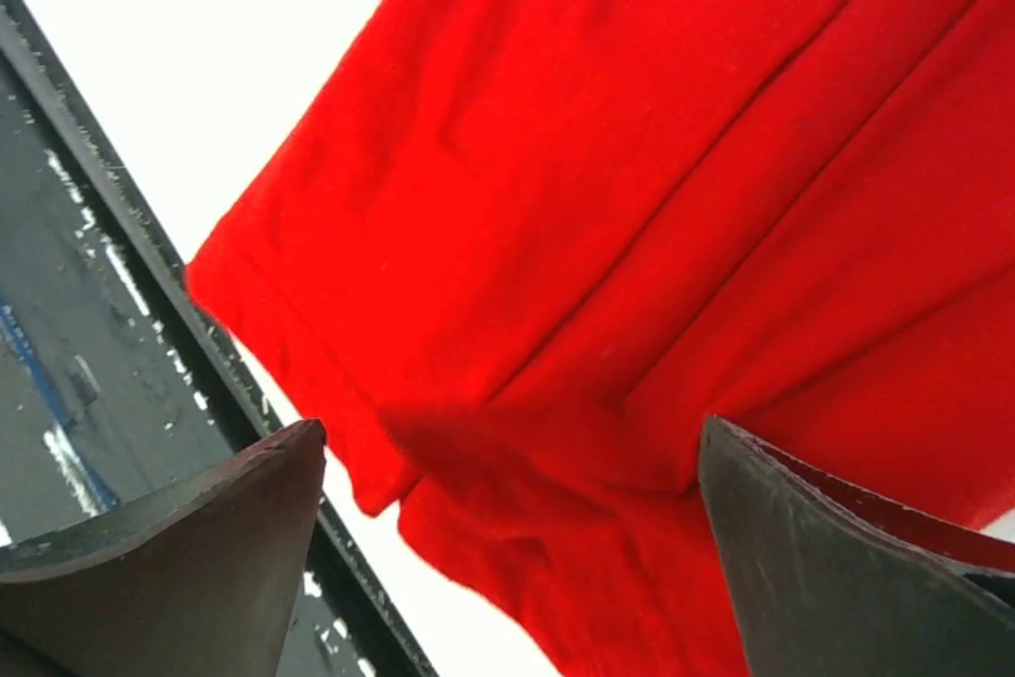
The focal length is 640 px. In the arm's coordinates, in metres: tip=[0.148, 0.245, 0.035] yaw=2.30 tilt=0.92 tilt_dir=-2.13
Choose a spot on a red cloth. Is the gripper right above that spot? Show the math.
Red cloth: at (720, 223)
Going straight down, the gripper lands at: (539, 422)
Offset right in the picture ≈ 0.046 m
Offset up in the picture ≈ 0.050 m
Picture right, in the arm's axes = (cos(yaw), sin(yaw)) = (cos(2.30), sin(2.30)) = (-0.666, 0.746)
Picture up, in the arm's axes = (-sin(yaw), cos(yaw)) = (-0.746, -0.666)
Move = offset right × picture right + offset up × picture up = 0.046 × (-0.666, 0.746) + 0.050 × (-0.746, -0.666) = (-0.068, 0.001) m
Target = tip + move = (0.148, 0.245) + (-0.068, 0.001) = (0.080, 0.246) m
Length of the move = √((-0.068)² + 0.001²) = 0.068 m
Lined up (within 0.02 m)? 0.068 ≥ 0.02, so no
